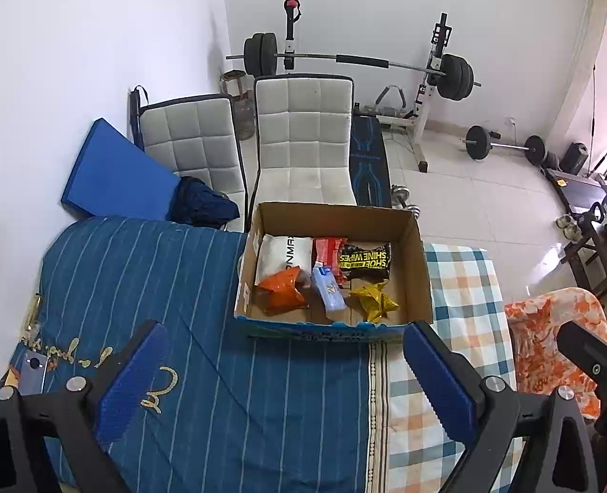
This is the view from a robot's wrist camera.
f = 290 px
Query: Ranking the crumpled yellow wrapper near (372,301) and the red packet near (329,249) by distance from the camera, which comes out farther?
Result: the red packet
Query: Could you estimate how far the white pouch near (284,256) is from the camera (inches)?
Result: approximately 23 in
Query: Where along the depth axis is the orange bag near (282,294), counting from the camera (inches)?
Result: approximately 21 in
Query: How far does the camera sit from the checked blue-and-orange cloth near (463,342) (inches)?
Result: approximately 21 in
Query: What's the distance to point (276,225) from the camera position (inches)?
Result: approximately 26 in
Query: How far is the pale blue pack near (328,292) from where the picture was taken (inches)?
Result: approximately 21 in
